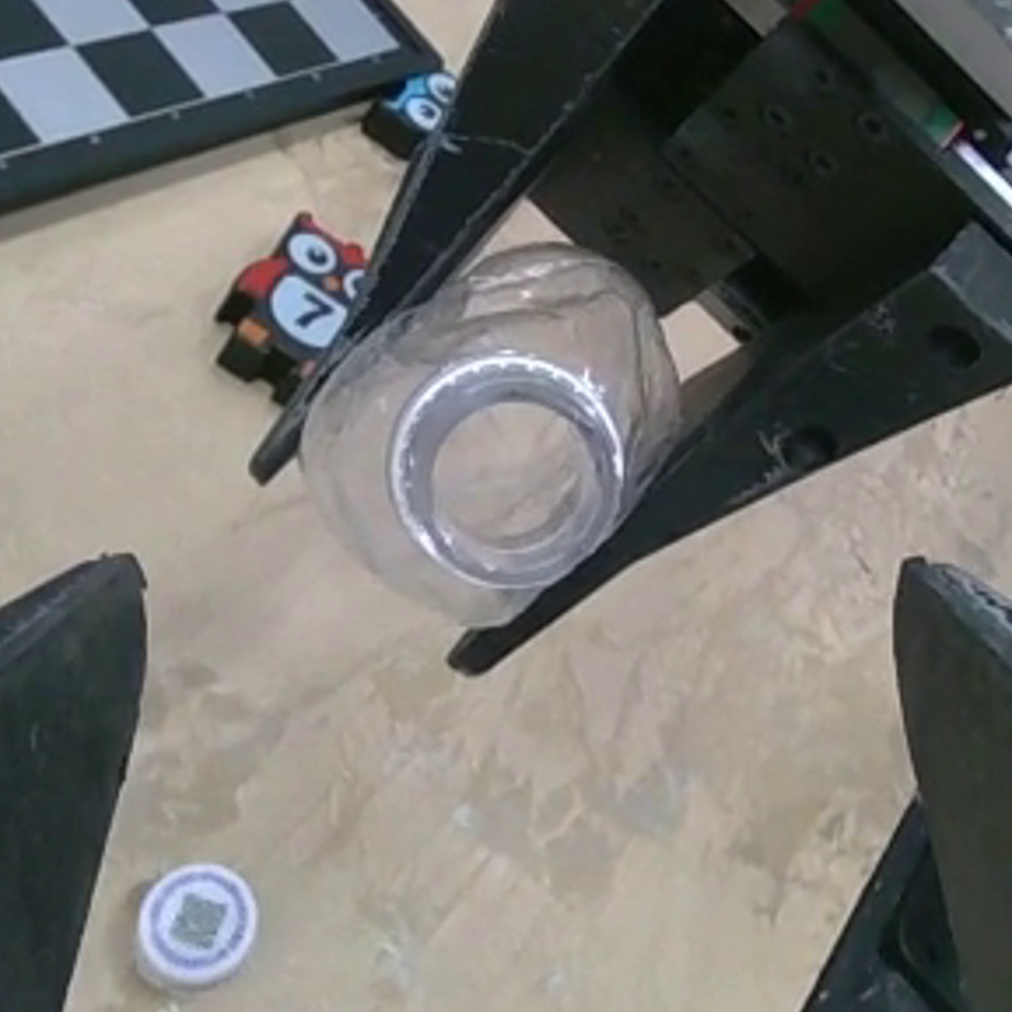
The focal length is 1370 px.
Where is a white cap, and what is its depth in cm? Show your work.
Location: (197, 912)
Edges: (197, 866), (197, 985)
Apparent size = 985 − 866 = 119 px
Physical size ≈ 2.9 cm
Distance from the camera = focal length × physical size ÷ apparent size = 1370 × 2.9 ÷ 119 = 33.4 cm
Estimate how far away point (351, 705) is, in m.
0.414
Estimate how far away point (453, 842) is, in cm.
40.5
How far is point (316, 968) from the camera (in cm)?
36.3
